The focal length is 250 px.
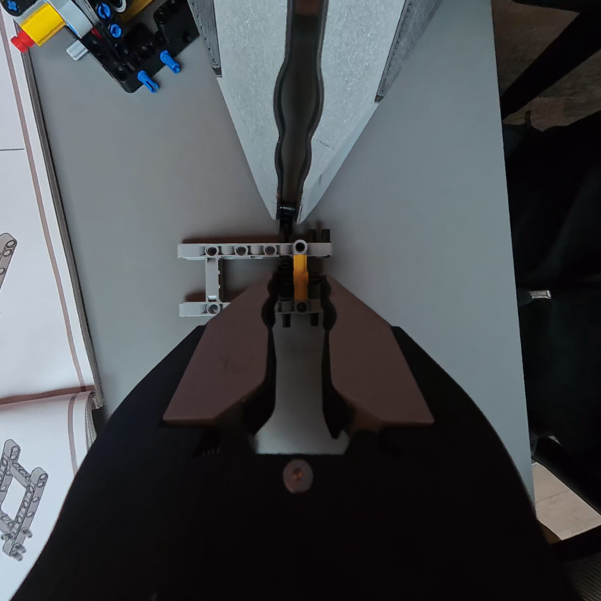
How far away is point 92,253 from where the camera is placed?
5.42 inches

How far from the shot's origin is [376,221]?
165 millimetres

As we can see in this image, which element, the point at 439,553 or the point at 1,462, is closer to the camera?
the point at 439,553

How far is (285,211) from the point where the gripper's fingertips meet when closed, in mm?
38

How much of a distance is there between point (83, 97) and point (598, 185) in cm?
34.2

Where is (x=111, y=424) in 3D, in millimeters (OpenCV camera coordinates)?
(-47, 31, 63)

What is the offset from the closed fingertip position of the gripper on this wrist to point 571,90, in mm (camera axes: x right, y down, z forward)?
(1036, -788, 811)

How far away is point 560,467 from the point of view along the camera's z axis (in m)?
0.339

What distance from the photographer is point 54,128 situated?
0.132 metres

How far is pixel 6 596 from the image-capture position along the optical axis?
13.0cm

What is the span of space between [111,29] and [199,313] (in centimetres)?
13.0

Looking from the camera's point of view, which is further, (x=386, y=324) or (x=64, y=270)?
(x=64, y=270)

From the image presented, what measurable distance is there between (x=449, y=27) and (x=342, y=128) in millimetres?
150

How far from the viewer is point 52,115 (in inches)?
5.18

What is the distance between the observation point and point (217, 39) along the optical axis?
0.289ft

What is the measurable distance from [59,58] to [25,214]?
0.084m

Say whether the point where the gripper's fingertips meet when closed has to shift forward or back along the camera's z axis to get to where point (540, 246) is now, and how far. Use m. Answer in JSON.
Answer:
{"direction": "forward", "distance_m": 0.062}

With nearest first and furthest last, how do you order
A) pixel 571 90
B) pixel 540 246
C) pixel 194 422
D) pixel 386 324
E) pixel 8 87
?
pixel 194 422, pixel 386 324, pixel 8 87, pixel 540 246, pixel 571 90

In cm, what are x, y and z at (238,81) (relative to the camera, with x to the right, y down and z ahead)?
(-2.4, -8.3, 9.6)

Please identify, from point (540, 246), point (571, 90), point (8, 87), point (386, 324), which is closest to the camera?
point (386, 324)

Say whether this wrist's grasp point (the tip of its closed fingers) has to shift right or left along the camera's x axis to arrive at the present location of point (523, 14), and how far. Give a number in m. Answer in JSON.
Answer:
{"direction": "right", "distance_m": 0.840}

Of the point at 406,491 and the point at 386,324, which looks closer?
the point at 406,491

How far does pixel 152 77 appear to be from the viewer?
13.8 centimetres

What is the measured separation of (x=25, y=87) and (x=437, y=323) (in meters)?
0.266

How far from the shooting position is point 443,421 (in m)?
0.064

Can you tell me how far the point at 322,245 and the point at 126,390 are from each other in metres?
0.138

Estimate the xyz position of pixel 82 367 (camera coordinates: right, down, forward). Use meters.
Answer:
(-0.117, 0.036, 0.135)
